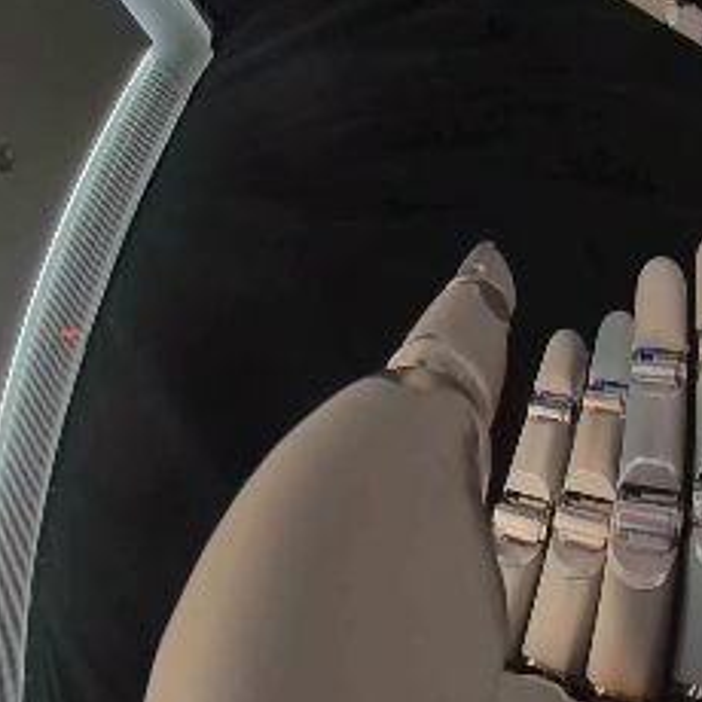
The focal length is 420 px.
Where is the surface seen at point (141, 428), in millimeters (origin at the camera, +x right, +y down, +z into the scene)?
(-497, 131, 932)

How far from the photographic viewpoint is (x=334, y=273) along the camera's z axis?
73.9 cm

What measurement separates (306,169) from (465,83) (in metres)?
0.349

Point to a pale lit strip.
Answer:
(50, 395)

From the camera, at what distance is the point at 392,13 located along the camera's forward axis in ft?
3.007

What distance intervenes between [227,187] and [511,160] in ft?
2.287

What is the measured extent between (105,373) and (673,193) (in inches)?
53.00

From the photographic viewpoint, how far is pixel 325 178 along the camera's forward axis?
0.831 metres

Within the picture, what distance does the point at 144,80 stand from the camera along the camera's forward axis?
140.4 centimetres

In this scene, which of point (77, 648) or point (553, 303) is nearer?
point (553, 303)

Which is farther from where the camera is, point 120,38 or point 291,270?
point 120,38

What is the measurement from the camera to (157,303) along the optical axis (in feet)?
3.442

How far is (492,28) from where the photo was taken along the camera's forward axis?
29.00 inches

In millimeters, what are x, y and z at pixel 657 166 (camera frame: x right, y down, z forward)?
(437, -239, 492)

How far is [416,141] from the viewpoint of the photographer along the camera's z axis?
734 mm

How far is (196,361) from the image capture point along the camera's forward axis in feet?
2.887

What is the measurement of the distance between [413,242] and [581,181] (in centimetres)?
27.3

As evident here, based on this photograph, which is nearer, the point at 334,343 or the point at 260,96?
the point at 334,343
